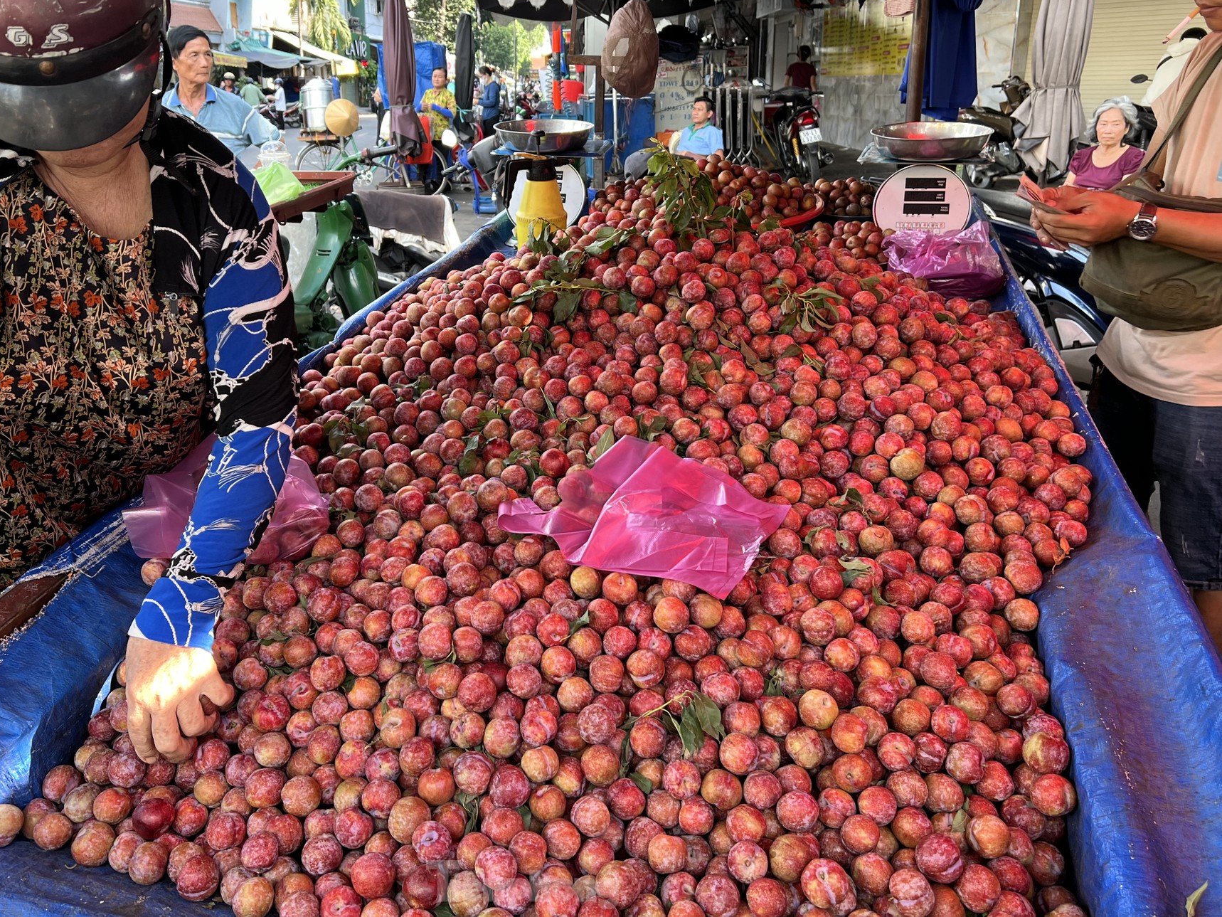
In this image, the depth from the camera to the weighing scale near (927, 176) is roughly 2.18 m.
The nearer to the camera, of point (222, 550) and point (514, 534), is point (222, 550).
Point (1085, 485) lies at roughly 1.48 m from the camera.
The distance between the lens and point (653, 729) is 1.18 m.
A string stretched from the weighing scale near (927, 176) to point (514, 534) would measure 1.31 m.
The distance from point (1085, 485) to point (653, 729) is 0.74 m.
